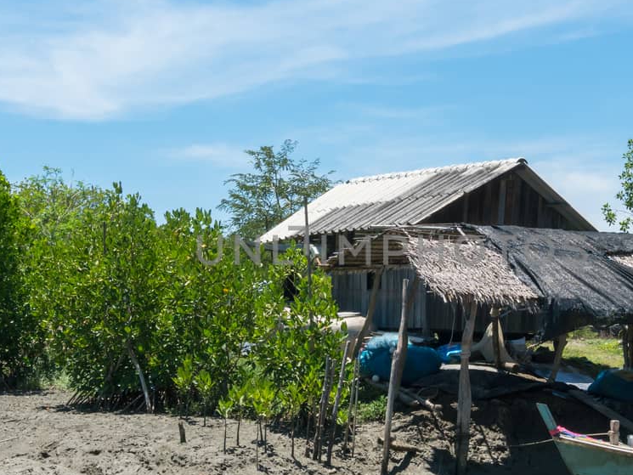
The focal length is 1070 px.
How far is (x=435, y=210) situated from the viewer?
18.7 meters

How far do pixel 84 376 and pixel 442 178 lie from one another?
9.54 m

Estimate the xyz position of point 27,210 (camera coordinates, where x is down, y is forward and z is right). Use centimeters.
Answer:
(-67, 2702, -713)

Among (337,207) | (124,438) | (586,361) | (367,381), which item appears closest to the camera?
(124,438)

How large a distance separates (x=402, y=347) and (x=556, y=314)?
184 centimetres

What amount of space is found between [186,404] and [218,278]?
1644 mm

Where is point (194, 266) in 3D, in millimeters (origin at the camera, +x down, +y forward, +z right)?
(377, 14036, -1572)

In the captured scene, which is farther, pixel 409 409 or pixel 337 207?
pixel 337 207

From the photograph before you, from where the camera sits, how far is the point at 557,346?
52.0ft

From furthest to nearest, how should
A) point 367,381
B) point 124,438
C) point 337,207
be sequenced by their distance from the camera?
point 337,207, point 367,381, point 124,438

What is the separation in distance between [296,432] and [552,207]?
387 inches

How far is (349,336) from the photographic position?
1519 centimetres

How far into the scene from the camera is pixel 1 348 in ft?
52.0

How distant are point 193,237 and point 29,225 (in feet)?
10.0

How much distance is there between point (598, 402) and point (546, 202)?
686 centimetres

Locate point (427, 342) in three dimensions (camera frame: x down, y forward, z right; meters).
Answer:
(1.90, 19.28, 2.02)

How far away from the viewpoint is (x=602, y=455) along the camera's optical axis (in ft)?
38.2

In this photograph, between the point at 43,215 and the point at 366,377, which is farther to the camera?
the point at 43,215

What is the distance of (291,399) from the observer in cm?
1223

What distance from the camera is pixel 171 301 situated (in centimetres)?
1397

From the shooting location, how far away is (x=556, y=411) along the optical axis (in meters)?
14.2

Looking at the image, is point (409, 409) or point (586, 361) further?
point (586, 361)

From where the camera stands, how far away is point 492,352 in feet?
57.6
